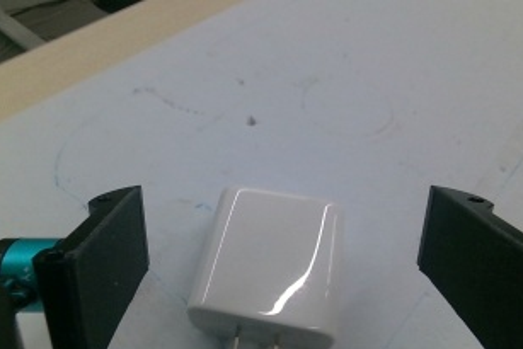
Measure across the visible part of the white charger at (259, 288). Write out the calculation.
Actual size ≈ 4.5 cm
Edge pixels: (196, 278), (335, 301)
Size in the image = √((335 − 196)² + (301 − 278)²) = 141 px
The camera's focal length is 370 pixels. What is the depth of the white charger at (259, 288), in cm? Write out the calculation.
Depth = focal length × actual size ÷ size in the image = 370 × 4.5 ÷ 141 = 11.8 cm
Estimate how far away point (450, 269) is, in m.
0.09
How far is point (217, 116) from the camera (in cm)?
19.8
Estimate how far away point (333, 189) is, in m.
0.17
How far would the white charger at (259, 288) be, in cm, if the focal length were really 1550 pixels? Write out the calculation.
Depth = focal length × actual size ÷ size in the image = 1550 × 4.5 ÷ 141 = 49.5 cm
